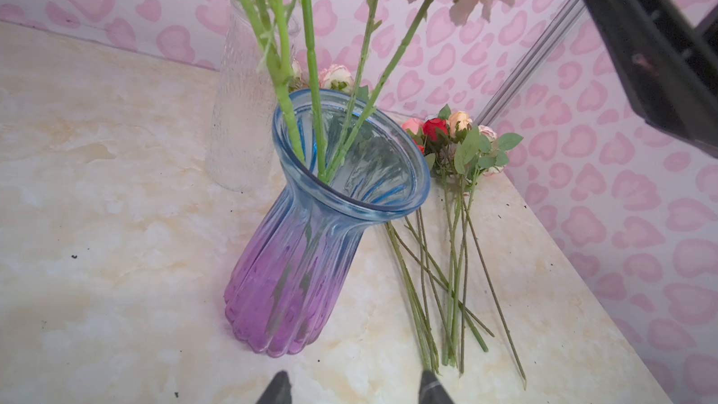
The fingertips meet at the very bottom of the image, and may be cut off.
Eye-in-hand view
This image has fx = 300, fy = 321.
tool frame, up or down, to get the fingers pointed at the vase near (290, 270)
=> down
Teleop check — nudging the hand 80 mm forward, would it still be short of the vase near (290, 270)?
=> yep
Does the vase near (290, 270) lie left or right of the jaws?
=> left
